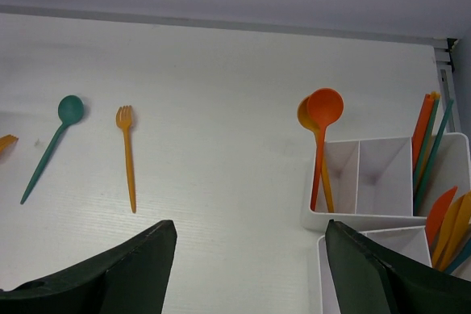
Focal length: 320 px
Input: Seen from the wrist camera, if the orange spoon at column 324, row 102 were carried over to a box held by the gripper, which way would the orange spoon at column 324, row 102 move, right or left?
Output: Left.
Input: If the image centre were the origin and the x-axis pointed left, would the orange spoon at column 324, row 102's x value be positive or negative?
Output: Negative.
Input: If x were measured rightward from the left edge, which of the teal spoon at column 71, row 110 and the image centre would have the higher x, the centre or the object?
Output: The centre.
